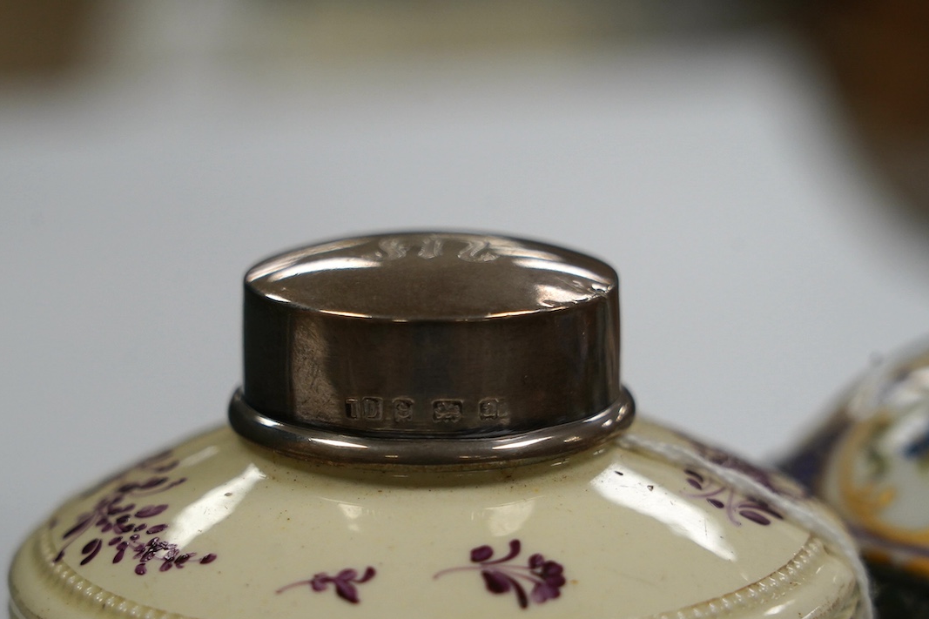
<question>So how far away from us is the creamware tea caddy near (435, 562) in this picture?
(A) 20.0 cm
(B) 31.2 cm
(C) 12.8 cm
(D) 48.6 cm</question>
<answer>A</answer>
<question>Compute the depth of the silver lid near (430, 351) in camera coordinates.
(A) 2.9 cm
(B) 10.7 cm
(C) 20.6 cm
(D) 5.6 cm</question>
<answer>C</answer>
